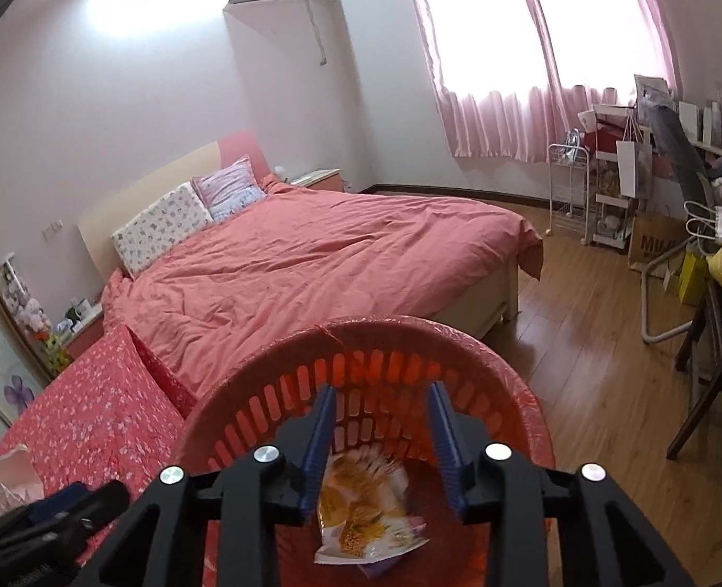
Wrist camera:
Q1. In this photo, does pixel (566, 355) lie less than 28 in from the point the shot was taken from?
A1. No.

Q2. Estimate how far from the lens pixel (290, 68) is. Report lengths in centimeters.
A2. 219.5 cm.

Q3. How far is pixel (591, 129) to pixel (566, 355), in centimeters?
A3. 111.7 cm.

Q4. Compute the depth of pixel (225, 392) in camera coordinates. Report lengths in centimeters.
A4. 25.5 cm.

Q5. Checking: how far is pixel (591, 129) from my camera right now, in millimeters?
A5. 1121 mm.

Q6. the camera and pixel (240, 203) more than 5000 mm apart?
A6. No.

